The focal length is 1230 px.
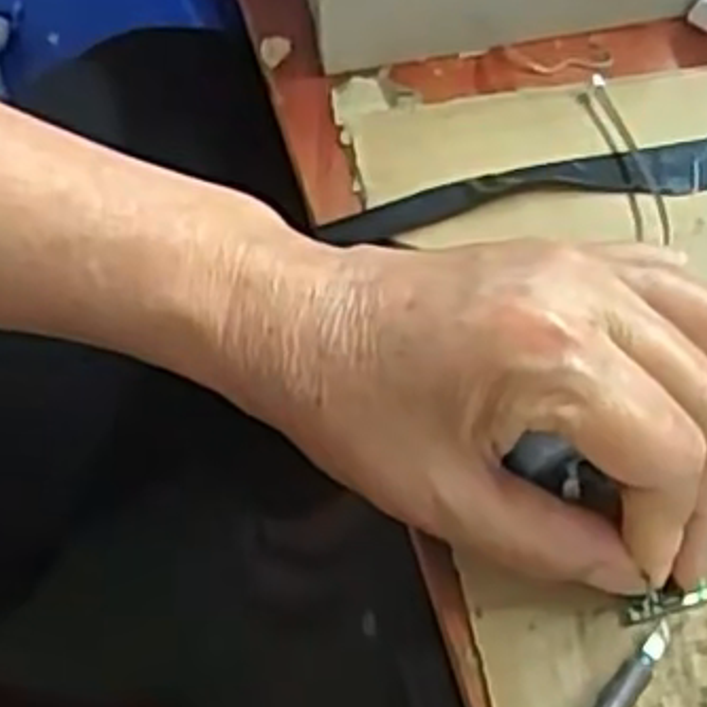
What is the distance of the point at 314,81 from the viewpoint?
38.7cm

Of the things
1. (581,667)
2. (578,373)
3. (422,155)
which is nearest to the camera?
(578,373)

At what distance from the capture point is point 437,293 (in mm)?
277

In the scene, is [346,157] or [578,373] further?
[346,157]

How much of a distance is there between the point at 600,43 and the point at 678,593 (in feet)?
0.594

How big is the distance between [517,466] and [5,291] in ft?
0.413

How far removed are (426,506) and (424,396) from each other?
28 millimetres

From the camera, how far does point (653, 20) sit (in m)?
0.388

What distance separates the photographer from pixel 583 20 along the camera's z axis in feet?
1.257

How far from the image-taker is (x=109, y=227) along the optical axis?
0.962 ft

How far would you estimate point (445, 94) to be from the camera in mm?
380

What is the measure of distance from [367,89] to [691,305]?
13.9 centimetres

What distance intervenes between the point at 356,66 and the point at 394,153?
1.34 inches

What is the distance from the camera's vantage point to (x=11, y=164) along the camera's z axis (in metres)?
0.296

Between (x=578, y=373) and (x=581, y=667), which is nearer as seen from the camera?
(x=578, y=373)

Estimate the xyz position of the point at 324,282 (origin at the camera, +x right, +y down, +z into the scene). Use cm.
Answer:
(-0.6, -1.6, 29.2)

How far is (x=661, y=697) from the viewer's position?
11.39 inches

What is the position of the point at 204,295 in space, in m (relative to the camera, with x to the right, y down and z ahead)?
(-0.033, -0.013, 0.293)

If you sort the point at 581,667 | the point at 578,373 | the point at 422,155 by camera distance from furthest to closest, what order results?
the point at 422,155
the point at 581,667
the point at 578,373

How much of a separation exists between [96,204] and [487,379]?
100 mm

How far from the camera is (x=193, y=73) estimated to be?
444 millimetres

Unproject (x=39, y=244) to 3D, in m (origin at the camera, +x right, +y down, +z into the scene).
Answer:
(-0.069, -0.024, 0.292)
